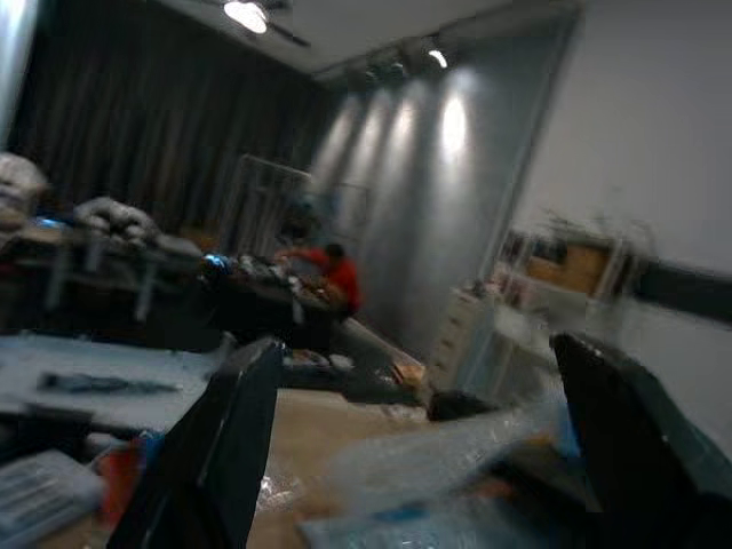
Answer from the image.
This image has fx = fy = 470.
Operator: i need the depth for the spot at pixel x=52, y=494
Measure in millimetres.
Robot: 339 mm
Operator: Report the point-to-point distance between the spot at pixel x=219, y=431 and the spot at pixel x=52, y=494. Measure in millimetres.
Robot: 367 mm
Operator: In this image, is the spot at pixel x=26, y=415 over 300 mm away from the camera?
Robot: Yes
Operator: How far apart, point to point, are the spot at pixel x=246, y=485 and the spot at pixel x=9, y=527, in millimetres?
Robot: 332 mm
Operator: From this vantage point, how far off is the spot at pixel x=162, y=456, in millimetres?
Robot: 70 mm
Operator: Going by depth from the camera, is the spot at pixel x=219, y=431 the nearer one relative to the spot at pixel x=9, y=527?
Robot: Yes
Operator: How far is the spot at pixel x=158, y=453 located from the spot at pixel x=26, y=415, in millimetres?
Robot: 430 mm
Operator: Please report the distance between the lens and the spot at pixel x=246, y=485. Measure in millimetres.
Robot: 82 mm
